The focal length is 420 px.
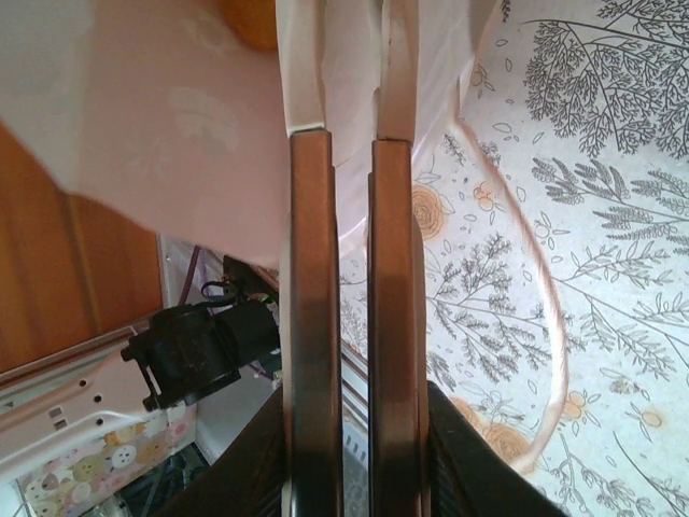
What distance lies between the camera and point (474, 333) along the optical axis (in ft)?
0.955

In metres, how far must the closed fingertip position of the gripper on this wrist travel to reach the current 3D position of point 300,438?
0.021

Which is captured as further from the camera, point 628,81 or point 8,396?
point 8,396

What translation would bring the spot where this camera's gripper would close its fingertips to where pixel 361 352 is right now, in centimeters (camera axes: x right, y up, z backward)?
(1.2, -5.2, -29.6)

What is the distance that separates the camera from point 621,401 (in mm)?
231

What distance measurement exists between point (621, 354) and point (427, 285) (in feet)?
0.415

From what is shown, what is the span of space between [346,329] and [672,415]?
0.820 ft

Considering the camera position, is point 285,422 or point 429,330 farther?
point 429,330

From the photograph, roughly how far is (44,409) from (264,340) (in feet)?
0.627

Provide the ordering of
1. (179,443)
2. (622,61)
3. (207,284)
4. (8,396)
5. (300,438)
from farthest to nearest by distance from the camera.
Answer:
(179,443)
(8,396)
(207,284)
(622,61)
(300,438)

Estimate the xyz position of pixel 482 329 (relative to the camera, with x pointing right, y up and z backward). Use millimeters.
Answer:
(93, -45, -285)

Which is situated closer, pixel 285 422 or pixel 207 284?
pixel 285 422

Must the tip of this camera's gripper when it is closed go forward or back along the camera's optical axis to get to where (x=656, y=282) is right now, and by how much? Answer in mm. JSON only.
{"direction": "forward", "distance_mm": 107}

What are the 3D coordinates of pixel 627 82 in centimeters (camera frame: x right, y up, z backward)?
(12.7, 8.1, -18.8)

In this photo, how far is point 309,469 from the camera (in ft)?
0.253

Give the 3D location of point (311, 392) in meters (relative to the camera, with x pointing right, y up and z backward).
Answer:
(-0.007, -0.024, -0.079)

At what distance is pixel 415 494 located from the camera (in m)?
0.077

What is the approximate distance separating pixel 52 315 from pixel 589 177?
716 mm

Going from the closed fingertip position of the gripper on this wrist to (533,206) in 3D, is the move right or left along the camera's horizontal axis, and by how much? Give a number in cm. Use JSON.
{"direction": "right", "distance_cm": 10.3}

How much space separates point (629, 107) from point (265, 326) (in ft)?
1.167

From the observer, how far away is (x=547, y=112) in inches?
8.46

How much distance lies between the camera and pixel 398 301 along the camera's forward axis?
0.081m

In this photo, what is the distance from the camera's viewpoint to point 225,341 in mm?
405

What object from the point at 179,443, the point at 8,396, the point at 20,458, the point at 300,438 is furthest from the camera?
the point at 179,443

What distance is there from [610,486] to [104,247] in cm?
67.1

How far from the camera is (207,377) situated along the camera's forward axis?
0.371m

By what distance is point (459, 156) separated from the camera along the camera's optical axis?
0.259 meters
